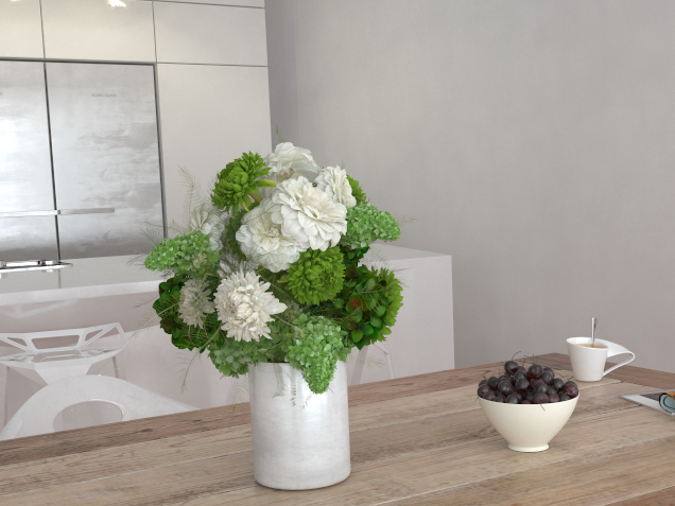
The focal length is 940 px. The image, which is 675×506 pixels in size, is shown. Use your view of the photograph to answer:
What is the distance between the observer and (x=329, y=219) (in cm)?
111

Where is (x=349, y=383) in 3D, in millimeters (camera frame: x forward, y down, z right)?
(3310, 462, 43)

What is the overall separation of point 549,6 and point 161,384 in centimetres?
205

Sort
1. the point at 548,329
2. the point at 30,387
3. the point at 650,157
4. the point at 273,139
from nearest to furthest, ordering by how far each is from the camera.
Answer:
the point at 30,387, the point at 650,157, the point at 548,329, the point at 273,139

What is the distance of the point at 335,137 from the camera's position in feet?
16.8

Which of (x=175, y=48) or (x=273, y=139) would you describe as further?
(x=273, y=139)

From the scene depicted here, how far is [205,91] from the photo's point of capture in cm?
503

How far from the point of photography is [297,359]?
114 centimetres

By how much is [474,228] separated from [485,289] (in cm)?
27

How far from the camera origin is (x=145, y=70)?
4.87m

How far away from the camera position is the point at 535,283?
12.6ft

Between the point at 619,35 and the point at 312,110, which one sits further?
the point at 312,110

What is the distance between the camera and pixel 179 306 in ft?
3.49

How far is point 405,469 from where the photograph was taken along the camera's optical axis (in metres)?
1.27

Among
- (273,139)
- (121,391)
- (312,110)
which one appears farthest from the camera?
(273,139)

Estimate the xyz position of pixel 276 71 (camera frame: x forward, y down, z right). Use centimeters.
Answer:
(568, -108, -36)

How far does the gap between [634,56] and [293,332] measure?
2616mm

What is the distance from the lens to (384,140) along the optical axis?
472 cm

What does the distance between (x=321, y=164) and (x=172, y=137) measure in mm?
850

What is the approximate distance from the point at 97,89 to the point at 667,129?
2.80 metres

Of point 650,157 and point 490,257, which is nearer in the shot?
point 650,157

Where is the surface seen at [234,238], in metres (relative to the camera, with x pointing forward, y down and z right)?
(1.17, -0.02, -0.13)

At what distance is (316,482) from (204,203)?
382 millimetres
